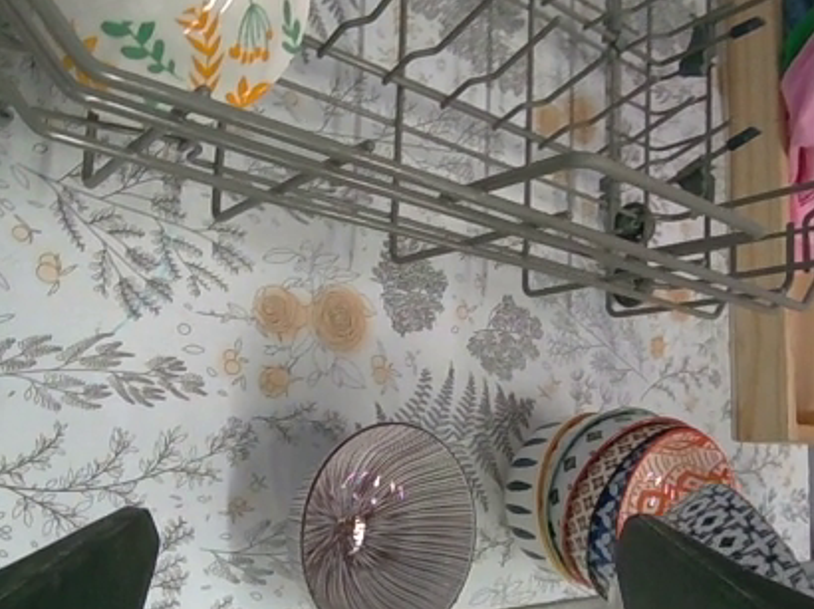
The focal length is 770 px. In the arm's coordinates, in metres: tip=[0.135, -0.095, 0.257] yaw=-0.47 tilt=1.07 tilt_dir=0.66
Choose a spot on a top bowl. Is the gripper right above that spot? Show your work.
Top bowl: pixel (187, 0)
Where the gripper would land: (44, 459)
Error right in the image ≈ 0.019 m
Error up in the image ≈ 0.169 m
Image right, in the arm's axes = (cos(yaw), sin(yaw)) = (cos(-0.47), sin(-0.47)) = (0.892, -0.453)
Image up, in the arm's axes = (-sin(yaw), cos(yaw)) = (0.453, 0.892)
Move = error right × image right + error up × image up = 0.019 × (0.892, -0.453) + 0.169 × (0.453, 0.892) = (0.094, 0.142) m
New position = tip + move = (0.135, -0.095) + (0.094, 0.142) = (0.229, 0.047) m
Distance to move = √(0.094² + 0.142²) = 0.170 m
Lined up (within 0.02 m)? 0.170 ≥ 0.02, so no
